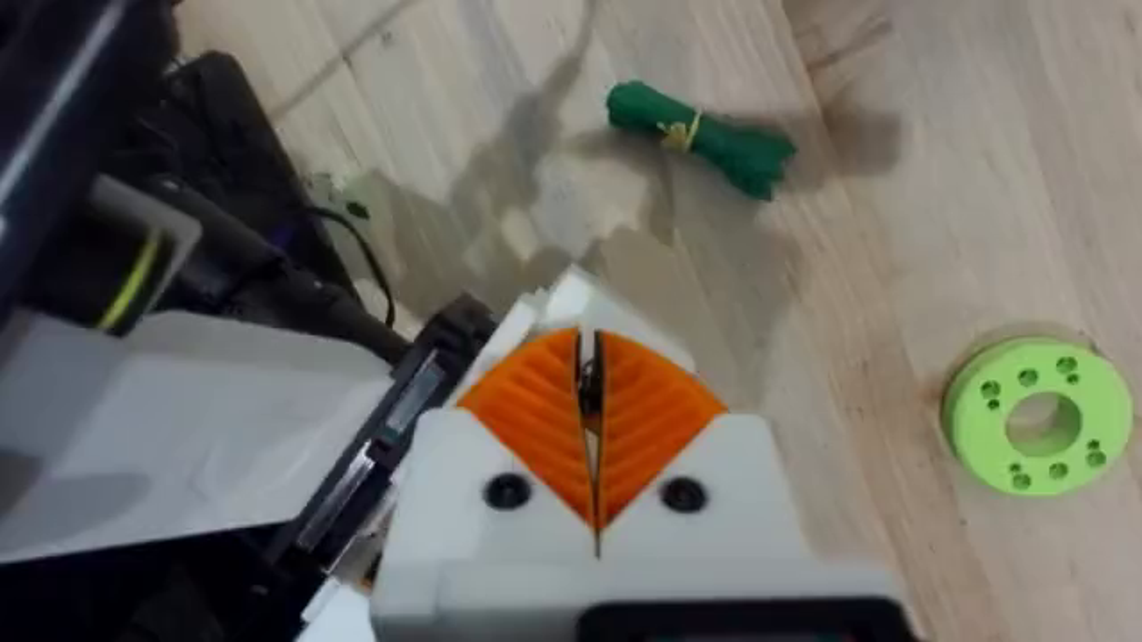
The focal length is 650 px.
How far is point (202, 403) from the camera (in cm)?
15.4
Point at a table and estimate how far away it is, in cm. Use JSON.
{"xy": [928, 198], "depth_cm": 34.7}
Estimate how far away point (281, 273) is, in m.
0.215
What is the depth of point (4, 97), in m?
0.086
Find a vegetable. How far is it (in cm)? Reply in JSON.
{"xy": [700, 134], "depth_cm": 33.4}
